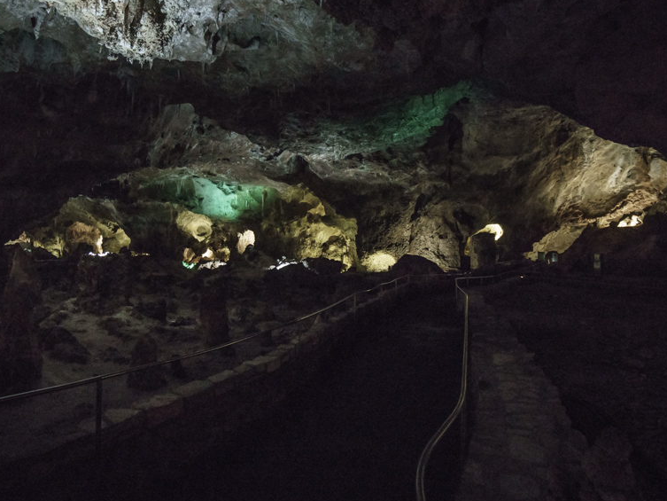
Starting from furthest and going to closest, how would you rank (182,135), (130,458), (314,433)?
(182,135), (314,433), (130,458)

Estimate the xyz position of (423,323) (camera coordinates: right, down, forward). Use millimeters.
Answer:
(2182, 1740, 10349)

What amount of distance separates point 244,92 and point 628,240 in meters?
18.5

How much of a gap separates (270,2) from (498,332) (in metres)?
11.3

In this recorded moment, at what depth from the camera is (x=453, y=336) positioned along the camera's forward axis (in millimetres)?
8766

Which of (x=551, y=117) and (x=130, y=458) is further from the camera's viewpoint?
(x=551, y=117)

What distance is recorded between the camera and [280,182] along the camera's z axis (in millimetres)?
27935

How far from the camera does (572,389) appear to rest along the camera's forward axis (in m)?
4.99

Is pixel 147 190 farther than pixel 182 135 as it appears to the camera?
Yes

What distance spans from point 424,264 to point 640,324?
43.0 feet

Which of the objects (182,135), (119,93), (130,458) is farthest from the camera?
(182,135)

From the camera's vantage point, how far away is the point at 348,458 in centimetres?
406

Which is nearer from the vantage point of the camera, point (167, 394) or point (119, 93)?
point (167, 394)

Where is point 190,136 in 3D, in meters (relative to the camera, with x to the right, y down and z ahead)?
(-7.91, -6.28, 23.08)

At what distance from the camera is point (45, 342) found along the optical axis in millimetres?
9219

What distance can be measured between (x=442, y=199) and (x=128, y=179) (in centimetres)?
1994

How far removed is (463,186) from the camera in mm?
24878

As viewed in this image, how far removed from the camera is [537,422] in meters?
3.61

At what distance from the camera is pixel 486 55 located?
14243mm

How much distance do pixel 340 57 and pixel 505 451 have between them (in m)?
15.1

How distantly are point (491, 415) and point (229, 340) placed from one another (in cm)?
651

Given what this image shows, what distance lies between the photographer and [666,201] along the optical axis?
23592 millimetres

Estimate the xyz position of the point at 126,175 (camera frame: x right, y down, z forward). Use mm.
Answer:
(-13022, -4759, 26328)
